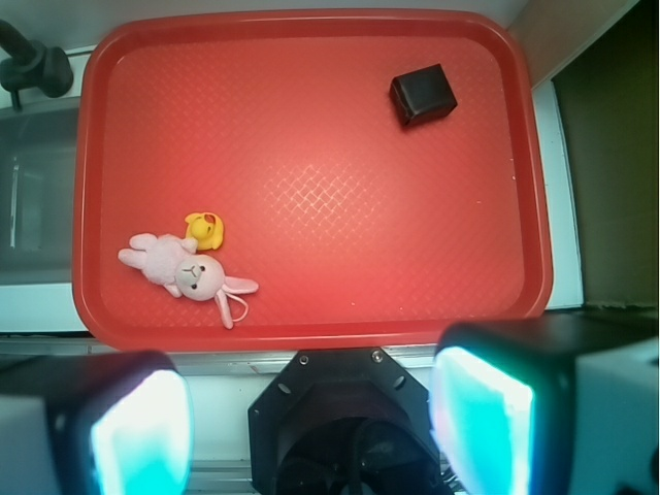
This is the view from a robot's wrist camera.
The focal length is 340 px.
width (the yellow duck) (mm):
30
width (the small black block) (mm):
52
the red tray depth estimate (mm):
281
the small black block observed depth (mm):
295
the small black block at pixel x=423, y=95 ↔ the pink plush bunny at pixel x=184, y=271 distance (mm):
252
